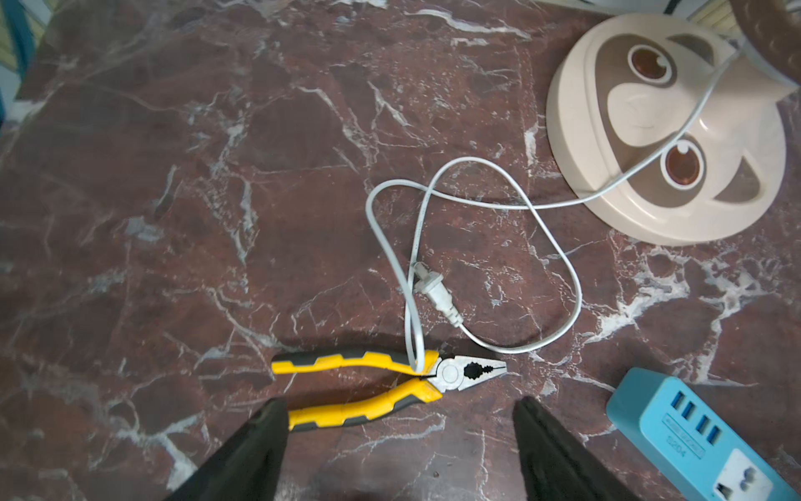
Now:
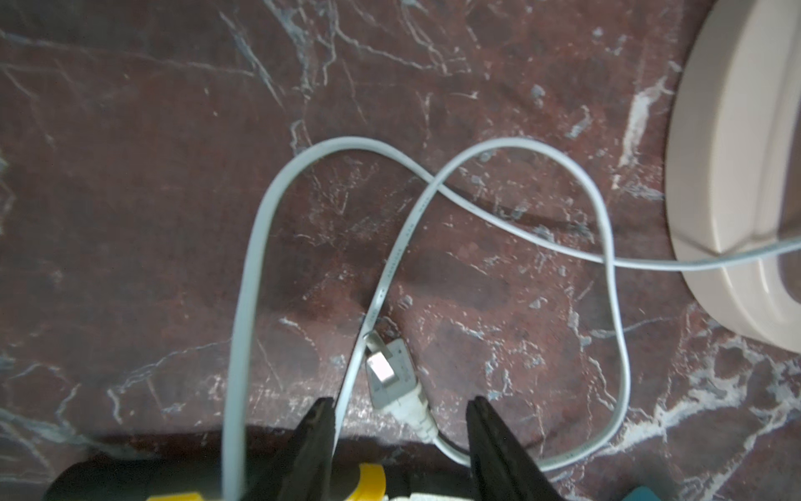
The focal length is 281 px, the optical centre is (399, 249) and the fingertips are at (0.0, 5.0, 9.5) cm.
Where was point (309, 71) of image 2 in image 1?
[368, 159]
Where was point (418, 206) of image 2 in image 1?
[424, 201]
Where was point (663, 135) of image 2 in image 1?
[548, 146]
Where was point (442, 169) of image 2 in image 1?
[430, 182]
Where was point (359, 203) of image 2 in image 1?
[398, 208]
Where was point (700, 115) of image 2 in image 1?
[555, 127]
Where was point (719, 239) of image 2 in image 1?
[592, 183]
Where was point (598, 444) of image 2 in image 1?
[568, 326]
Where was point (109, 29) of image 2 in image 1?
[294, 162]
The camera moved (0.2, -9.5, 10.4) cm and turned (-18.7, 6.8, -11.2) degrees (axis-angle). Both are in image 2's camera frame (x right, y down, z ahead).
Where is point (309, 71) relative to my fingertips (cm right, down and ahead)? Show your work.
In image 1: (368, 159)
Lens distortion: small
Without the rotation = (368, 159) rotated by (18.7, -6.8, 11.2) degrees = (357, 29)
Shift in x = 357 − 309 = 48 px
Pixels from centre = 357 − 399 = -42 px
Depth = (focal length × move right − pixels from centre × move ahead) ÷ shift = (281 × 0.2 − (-42) × 10.4) ÷ 48 = (56.2 − (-436.8)) ÷ 48 = 493 ÷ 48 = 10.3 cm
Right of the camera ≈ -3.3 cm
Down from the camera ≈ -6.1 cm
Offset = (right, down, depth) − fingertips = (-3.3, -6.1, 10.3) − (0.0, 5.0, 9.5) = (-3.3, -11.1, 0.8) cm
Between the fingers? no
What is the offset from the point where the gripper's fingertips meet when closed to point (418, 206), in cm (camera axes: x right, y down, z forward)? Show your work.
In image 1: (424, 201)
Lens distortion: small
Without the rotation = (424, 201) rotated by (18.7, -6.8, 11.2) degrees = (411, 102)
Shift in y = 102 − 206 = -104 px
Pixels from centre = 102 − 249 = -147 px
Depth = (focal length × move down − pixels from centre × move ahead) ÷ shift = (281 × (-9.5) − (-147) × 10.4) ÷ (-104) = (-2669.5 − (-1528.8)) ÷ (-104) = -1140.7 ÷ (-104) = 11.0 cm
Right of the camera = (x − centre x) × depth ÷ focal length = (418 − 399) × 11.0 ÷ 281 = 0.7 cm
Down from the camera = (y − centre y) × depth ÷ focal length = (206 − 249) × 11.0 ÷ 281 = -1.7 cm
Offset = (right, down, depth) − fingertips = (0.7, -1.7, 11.0) − (0.0, 5.0, 9.5) = (0.7, -6.7, 1.5) cm
Between the fingers? no
